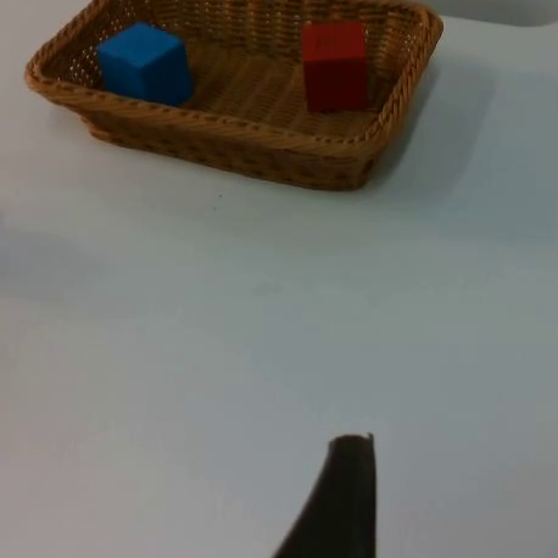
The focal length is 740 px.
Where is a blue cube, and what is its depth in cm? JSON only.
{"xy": [141, 61], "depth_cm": 57.4}
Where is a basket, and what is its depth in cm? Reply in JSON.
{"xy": [245, 122], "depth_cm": 52.0}
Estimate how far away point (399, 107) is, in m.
0.524
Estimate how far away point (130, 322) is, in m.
0.488
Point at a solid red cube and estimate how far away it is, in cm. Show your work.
Location: (334, 46)
Opposite edges: (332, 24), (337, 110)
Size in the image = √((337 - 332)² + (110 - 24)²) = 86 px
True size ≈ 6.7 cm
Depth = focal length × true size / size in the image = 740 × 6.7 / 86 = 57.7 cm
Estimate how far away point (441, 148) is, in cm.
59.3
